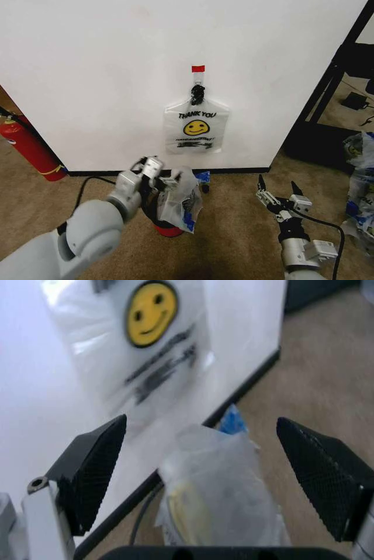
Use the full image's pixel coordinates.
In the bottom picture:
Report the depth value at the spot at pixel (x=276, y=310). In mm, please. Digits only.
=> 683
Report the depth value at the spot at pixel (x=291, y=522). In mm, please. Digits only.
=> 516
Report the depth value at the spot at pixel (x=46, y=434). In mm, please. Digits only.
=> 382
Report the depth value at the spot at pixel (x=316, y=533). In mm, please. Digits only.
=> 488
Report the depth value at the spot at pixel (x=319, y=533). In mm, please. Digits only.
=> 486
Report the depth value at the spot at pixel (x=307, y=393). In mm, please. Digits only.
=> 715
